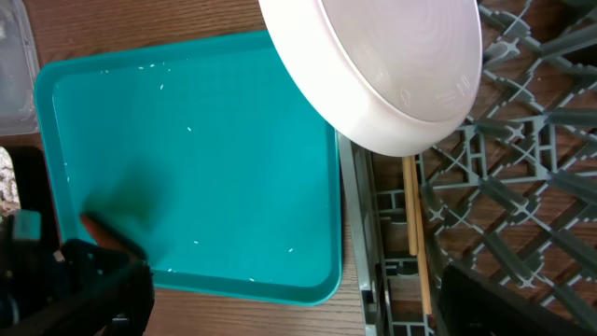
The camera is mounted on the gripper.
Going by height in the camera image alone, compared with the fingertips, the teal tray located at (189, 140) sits higher.
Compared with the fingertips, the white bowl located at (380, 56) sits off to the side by 41 mm right.
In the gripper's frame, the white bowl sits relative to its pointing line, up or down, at 59 mm up.
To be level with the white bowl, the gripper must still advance 87 mm.
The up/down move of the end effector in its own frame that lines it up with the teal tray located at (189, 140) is 52 mm down.
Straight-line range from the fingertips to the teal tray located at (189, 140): 308 mm.
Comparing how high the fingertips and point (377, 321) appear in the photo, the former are higher.
